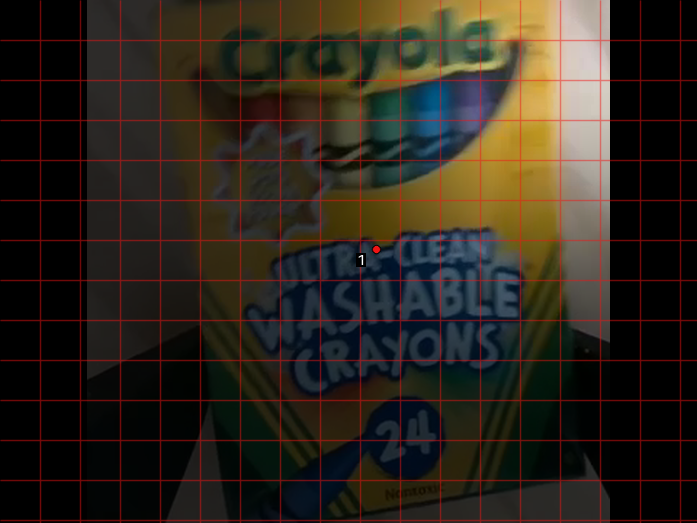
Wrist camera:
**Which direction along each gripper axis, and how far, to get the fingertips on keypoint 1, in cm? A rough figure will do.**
left 0, then up 3, then back 2

